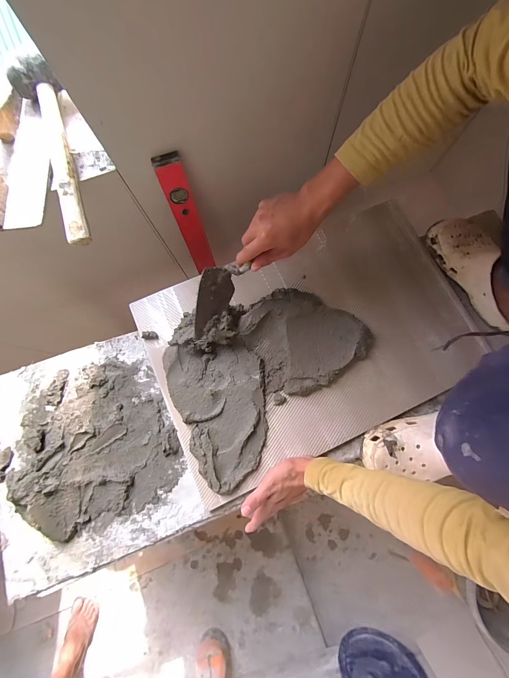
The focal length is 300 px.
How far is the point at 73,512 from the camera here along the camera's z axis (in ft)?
1.679

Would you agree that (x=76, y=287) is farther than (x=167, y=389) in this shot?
Yes

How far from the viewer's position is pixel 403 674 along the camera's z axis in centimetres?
102.8

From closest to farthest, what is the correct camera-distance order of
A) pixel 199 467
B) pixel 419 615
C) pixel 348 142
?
pixel 348 142 < pixel 199 467 < pixel 419 615

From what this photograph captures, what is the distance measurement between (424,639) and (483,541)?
4.025 feet

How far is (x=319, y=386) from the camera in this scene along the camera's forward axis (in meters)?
0.531

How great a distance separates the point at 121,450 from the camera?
0.537 metres

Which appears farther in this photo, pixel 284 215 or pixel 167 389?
pixel 167 389

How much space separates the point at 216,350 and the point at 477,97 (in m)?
0.485

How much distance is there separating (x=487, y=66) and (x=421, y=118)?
0.225 feet

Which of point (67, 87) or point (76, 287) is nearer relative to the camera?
point (67, 87)

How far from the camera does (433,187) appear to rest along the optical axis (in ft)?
2.737

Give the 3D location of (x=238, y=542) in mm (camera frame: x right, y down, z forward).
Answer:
(-64, 800, 1223)

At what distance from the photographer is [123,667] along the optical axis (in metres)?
1.201

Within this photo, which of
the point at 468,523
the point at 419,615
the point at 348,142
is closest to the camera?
the point at 468,523

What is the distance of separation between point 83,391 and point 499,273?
2.579ft

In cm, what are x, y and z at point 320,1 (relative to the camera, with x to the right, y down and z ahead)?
(8.8, -45.5, 37.5)

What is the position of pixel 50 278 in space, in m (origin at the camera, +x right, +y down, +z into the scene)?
(-0.526, -0.157, 0.758)

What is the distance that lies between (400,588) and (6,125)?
1.777 meters

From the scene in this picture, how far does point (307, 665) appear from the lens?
1.108 m

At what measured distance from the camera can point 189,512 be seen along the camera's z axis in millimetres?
518

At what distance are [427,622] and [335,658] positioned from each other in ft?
1.160

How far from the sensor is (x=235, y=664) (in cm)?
119.7
